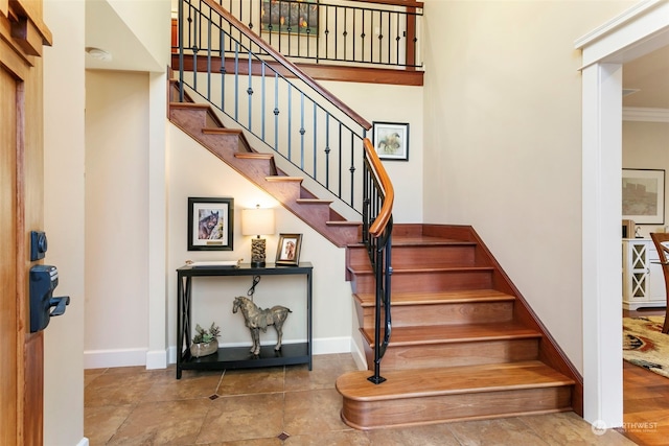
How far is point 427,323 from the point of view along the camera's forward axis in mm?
2469

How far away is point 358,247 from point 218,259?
1180mm

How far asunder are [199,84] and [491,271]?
354 cm

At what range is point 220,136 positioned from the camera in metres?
2.80

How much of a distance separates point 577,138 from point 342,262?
1862 mm

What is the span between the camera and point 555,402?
2012 mm

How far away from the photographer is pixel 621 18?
5.37 ft

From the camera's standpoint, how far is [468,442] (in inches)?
69.1

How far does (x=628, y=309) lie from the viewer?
428 cm

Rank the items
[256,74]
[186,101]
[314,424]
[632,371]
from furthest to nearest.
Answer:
[256,74], [186,101], [632,371], [314,424]

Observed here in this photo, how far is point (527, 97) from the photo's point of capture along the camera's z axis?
94.1 inches

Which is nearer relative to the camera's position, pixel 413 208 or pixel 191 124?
pixel 191 124

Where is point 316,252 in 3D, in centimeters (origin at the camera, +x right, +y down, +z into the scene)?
(-16, 25, 288)

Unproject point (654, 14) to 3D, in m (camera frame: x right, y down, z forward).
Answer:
(1.44, -0.94, 1.50)

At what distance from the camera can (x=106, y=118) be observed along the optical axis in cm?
269

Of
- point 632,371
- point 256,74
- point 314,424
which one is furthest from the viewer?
point 256,74

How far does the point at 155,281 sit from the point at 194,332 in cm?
53

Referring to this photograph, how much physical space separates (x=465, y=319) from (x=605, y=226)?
1.10 metres

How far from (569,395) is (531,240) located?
98 cm

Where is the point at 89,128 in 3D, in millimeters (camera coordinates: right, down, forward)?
(-1961, -753, 2670)

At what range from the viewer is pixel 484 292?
2.67 m

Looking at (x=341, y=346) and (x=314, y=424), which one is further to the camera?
(x=341, y=346)

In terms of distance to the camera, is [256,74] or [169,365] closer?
[169,365]
